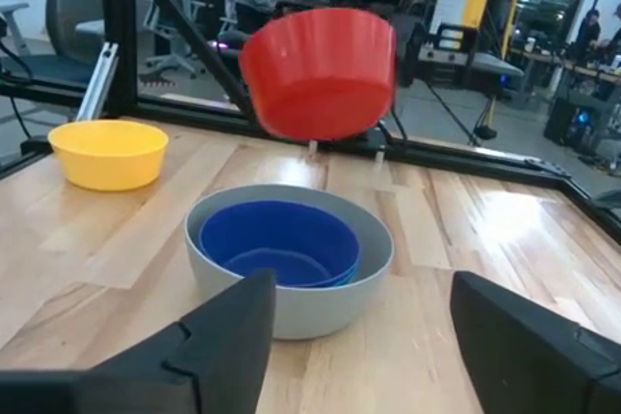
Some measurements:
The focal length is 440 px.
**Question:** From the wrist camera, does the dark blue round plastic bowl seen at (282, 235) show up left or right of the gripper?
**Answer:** left

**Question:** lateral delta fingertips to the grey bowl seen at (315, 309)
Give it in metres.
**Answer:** 0.021 m to the left

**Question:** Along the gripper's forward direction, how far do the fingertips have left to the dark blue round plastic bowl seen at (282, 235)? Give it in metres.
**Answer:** approx. 0.254 m

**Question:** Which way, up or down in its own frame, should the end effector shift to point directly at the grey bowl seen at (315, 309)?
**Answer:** down

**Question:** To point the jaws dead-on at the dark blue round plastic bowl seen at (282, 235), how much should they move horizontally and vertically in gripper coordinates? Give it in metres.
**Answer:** 0.053 m to the left, then 0.098 m down

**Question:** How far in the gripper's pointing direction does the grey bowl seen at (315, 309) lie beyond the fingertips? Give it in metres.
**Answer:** approx. 0.150 m

